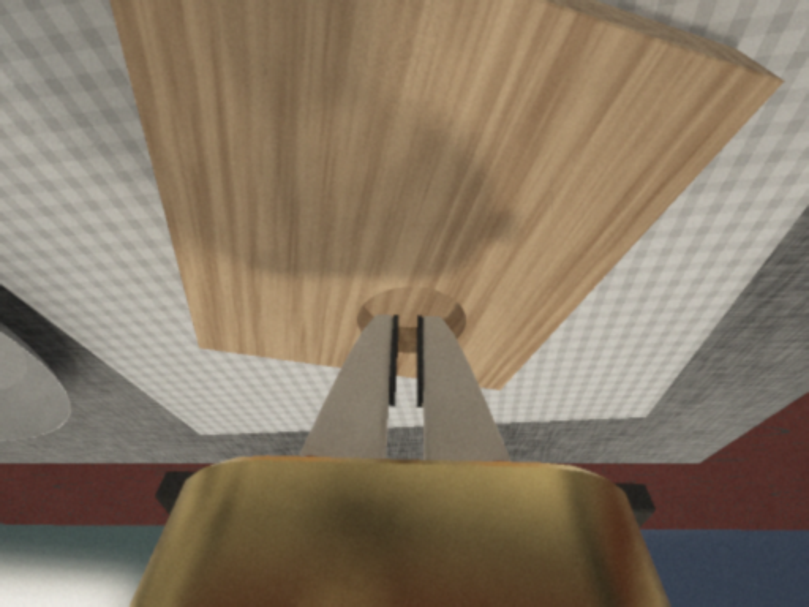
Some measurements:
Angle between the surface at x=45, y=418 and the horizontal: 36 deg
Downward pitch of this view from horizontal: 40 deg
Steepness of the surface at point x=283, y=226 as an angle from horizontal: 0 deg
